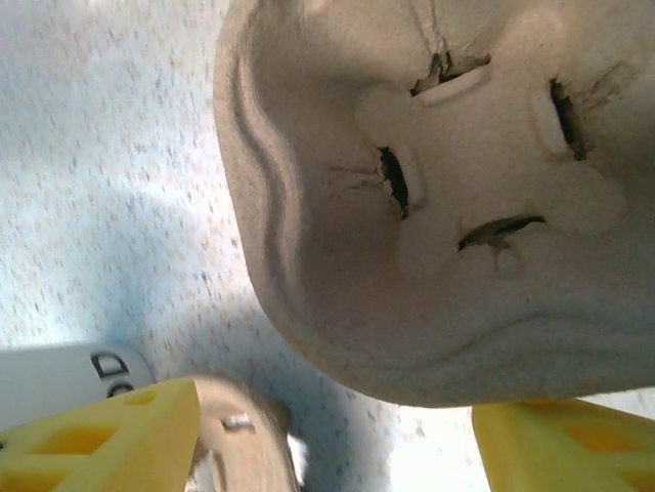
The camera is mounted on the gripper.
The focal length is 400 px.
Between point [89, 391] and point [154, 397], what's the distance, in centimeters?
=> Looks like 13.8 centimeters.
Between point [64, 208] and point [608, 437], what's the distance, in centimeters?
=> Looks like 30.6 centimeters.
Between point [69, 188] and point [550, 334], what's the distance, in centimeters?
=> Looks like 29.6 centimeters.
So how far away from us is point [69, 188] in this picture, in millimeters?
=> About 266 millimeters from the camera.
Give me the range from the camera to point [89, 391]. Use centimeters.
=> The camera is 18.8 centimeters from point [89, 391].
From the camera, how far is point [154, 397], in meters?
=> Maybe 0.080 meters.
